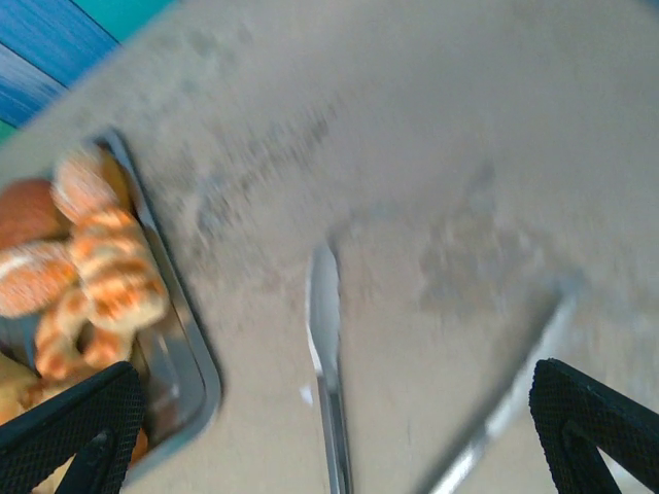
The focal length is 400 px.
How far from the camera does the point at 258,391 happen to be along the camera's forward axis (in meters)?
0.309

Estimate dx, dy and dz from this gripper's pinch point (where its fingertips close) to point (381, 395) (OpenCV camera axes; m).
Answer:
(0.034, 0.071, 0.180)

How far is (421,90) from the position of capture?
1.066ft

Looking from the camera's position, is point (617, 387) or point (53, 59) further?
point (53, 59)

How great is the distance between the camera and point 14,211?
1.320 ft

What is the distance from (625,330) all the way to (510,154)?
0.438 ft

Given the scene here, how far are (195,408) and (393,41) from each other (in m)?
0.349

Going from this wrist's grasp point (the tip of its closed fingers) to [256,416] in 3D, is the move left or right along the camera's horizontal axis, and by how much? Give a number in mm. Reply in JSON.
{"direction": "left", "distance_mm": 57}

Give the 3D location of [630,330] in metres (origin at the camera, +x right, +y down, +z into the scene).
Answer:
(0.176, 0.051, 0.234)

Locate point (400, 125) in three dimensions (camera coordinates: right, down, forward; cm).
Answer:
(5.6, -9.6, 32.4)

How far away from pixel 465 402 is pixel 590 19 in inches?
11.24

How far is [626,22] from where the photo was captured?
280mm

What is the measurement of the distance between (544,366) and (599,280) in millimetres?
196

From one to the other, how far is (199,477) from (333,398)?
0.127 m

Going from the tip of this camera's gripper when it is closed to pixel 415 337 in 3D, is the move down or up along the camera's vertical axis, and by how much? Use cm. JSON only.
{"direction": "down", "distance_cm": 3.1}

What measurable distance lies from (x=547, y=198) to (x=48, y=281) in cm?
42.5

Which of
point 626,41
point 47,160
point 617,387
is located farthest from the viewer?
point 47,160

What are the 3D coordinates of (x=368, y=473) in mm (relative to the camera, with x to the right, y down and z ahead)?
(26, 152, 266)

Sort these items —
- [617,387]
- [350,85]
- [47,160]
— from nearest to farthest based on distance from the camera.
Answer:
[617,387]
[350,85]
[47,160]

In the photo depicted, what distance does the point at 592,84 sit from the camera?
0.909 feet

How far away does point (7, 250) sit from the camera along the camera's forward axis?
0.383 meters

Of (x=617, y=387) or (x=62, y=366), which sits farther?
(x=62, y=366)

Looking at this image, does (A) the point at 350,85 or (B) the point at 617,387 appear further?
(A) the point at 350,85

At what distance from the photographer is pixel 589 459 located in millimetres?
80

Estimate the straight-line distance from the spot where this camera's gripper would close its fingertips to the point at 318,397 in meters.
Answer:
0.211

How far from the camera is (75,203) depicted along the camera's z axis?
14.83 inches

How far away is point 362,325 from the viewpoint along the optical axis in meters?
0.293
